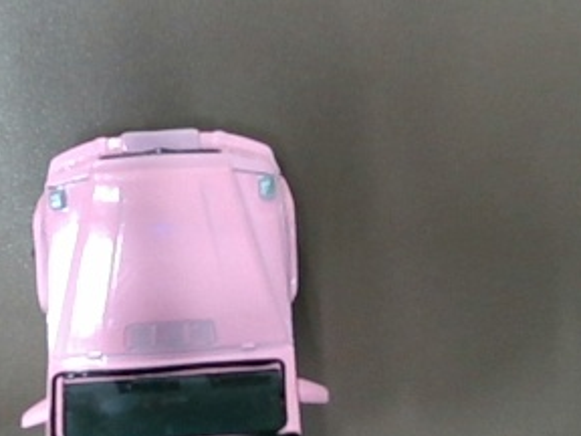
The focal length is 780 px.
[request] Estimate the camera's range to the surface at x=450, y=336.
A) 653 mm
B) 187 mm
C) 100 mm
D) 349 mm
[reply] B
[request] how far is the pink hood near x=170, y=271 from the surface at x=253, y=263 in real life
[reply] 16 mm
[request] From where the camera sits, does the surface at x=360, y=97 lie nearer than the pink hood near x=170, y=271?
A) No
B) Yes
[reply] A
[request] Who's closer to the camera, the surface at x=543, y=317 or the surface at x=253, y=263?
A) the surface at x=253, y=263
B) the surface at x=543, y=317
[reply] A
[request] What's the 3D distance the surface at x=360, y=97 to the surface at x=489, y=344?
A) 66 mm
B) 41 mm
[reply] A
